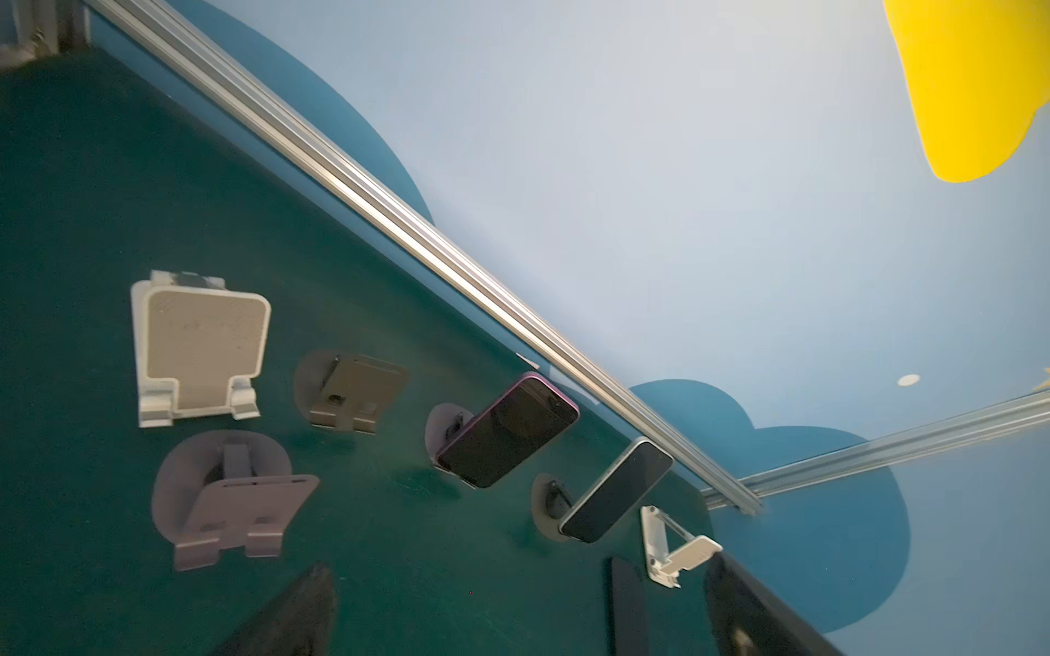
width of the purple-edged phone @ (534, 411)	0.064 metres
